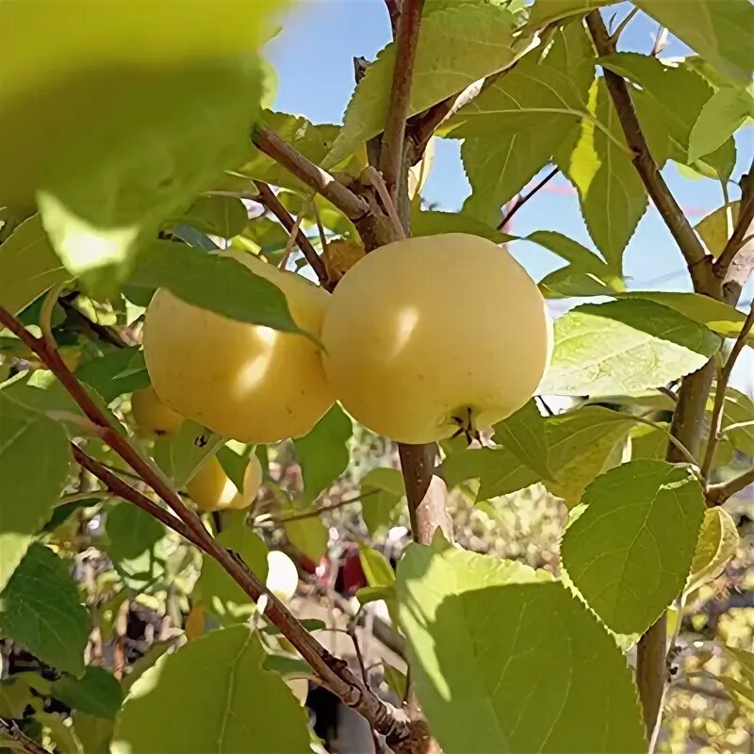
I need the width of the yellow apple @ (436, 336).
A: 129 mm
B: 59 mm
C: 27 mm
Answer: B
Please report the distance between the lens and the brown branch @ (648, 161).
A: 315 mm
B: 519 mm
Answer: B
Width across the brown branch @ (648, 161), please. Answer in millimeters. Roughly is fine.
Answer: 7 mm.
